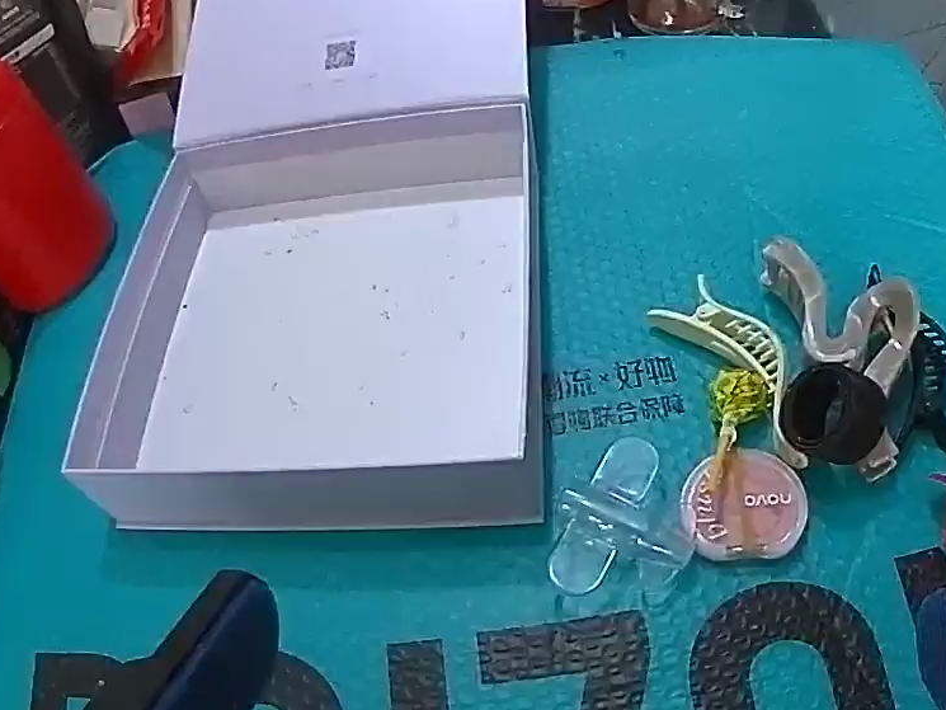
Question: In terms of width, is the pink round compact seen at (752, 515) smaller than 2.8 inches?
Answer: yes

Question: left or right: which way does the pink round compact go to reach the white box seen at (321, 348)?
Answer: left

